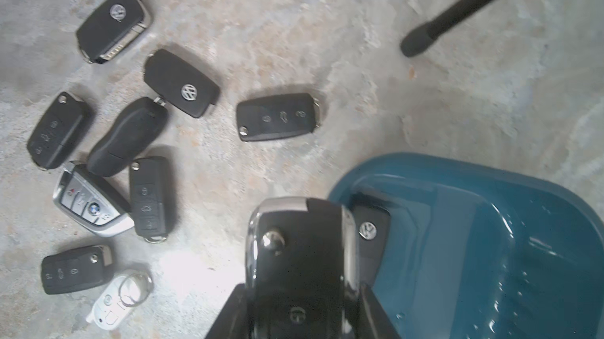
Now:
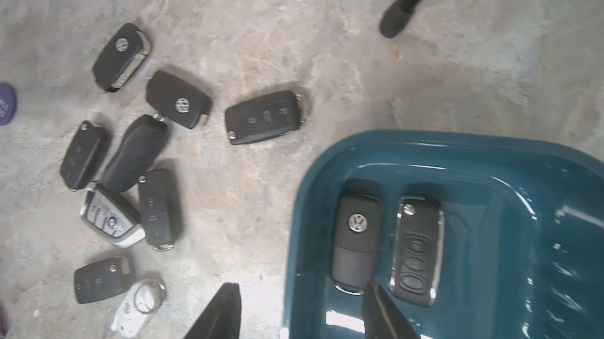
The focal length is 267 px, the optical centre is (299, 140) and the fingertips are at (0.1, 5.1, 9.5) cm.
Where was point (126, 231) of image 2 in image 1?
[111, 219]
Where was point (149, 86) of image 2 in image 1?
[148, 65]
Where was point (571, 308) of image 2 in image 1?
[531, 309]
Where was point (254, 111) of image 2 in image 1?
[269, 109]
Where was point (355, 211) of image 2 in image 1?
[366, 219]
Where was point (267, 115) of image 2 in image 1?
[283, 116]
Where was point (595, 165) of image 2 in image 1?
[579, 203]
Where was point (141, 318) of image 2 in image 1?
[124, 310]
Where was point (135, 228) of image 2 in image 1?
[121, 217]
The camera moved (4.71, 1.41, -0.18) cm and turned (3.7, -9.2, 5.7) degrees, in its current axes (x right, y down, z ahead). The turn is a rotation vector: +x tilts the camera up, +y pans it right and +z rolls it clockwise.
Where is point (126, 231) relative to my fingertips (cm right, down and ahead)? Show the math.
In image 1: (111, 219)
Lens distortion: small
Corrected for the turn = (111, 219) rotated by (-3.7, 9.2, -5.7) degrees = (174, 245)
Shift in x = 174 - 126 = 48 px
Pixels from centre = 174 - 299 = -125 px
Depth = (focal length × move right - pixels from centre × move ahead) / shift = (267 × 4.71 - (-125) × (-0.18)) / 48 = (1257.57 - 22.5) / 48 = 1235.07 / 48 = 25.7 cm
Right of the camera ≈ -16.6 cm
Down from the camera ≈ 8.1 cm
From the fingertips = (right, down, depth) - fingertips = (-16.6, 8.1, 25.7) - (0.1, 5.1, 9.5) = (-16.7, 3.0, 16.2) cm
Between the fingers? no
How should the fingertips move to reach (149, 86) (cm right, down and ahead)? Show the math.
In image 1: (148, 65)
Lens distortion: small
Corrected for the turn = (148, 65) rotated by (-3.7, 9.2, -5.7) degrees = (197, 100)
Shift in x = 197 - 149 = 48 px
Pixels from centre = 197 - 299 = -102 px
Depth = (focal length × move right - pixels from centre × move ahead) / shift = (267 × 4.71 - (-102) × (-0.18)) / 48 = (1257.57 - 18.36) / 48 = 1239.21 / 48 = 25.8 cm
Right of the camera ≈ -14.5 cm
Down from the camera ≈ -4.9 cm
From the fingertips = (right, down, depth) - fingertips = (-14.5, -4.9, 25.8) - (0.1, 5.1, 9.5) = (-14.6, -10.0, 16.3) cm
Between the fingers? no
